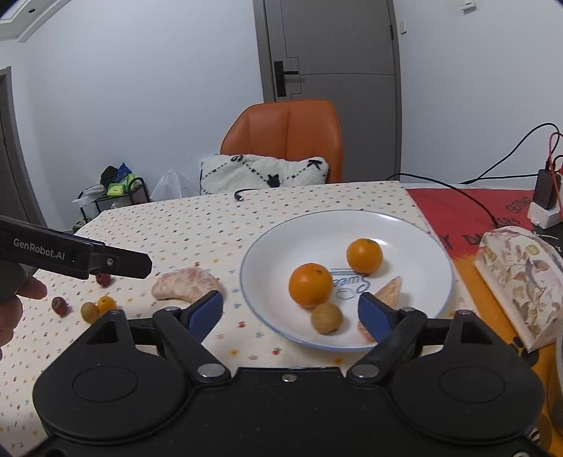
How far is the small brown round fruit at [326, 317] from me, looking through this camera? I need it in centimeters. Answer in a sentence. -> Its depth is about 20.6 cm.
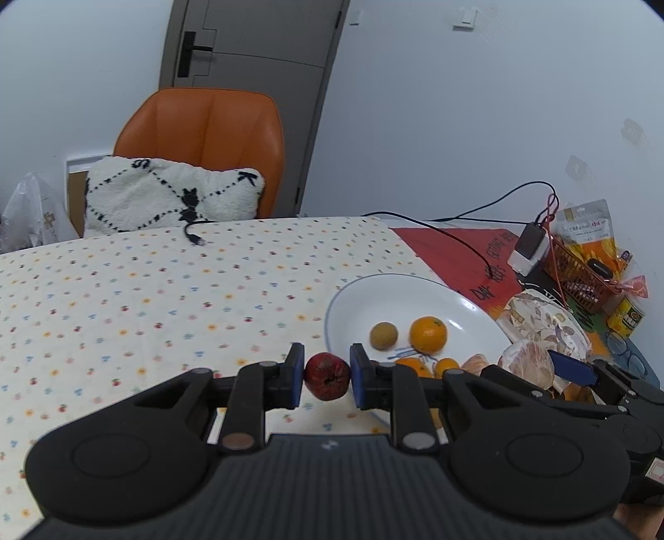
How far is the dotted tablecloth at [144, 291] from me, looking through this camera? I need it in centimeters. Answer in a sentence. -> Its depth is about 28.6 cm.
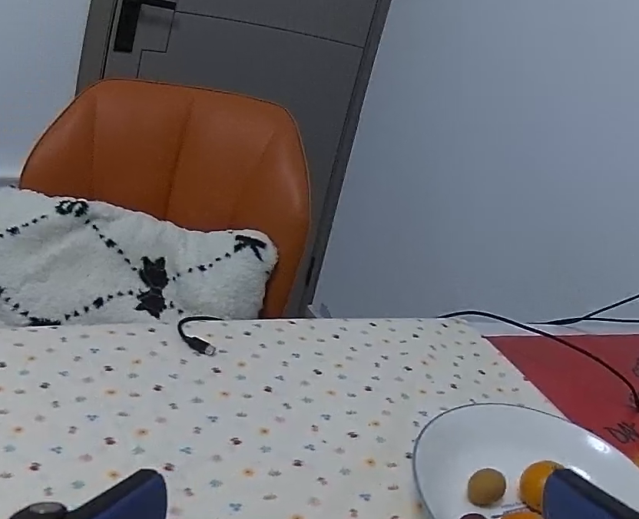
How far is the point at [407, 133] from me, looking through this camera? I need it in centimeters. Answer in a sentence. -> Its depth is about 161.9 cm.
